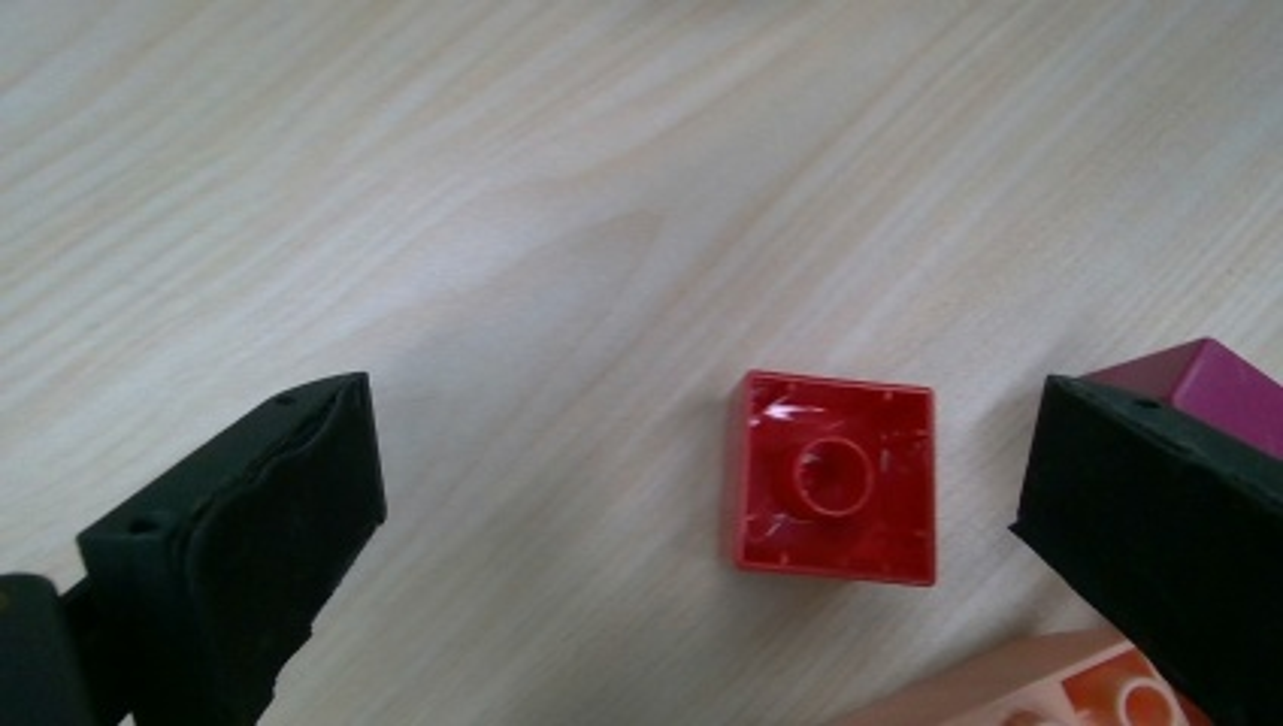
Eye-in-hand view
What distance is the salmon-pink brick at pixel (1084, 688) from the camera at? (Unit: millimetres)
approximately 102 mm
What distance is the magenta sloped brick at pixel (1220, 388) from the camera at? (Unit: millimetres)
approximately 100 mm
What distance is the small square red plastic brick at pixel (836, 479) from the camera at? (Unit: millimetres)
approximately 111 mm
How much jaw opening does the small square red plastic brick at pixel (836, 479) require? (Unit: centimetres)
approximately 3.3 cm
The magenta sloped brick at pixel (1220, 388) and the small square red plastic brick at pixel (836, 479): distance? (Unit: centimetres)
approximately 5.9 cm
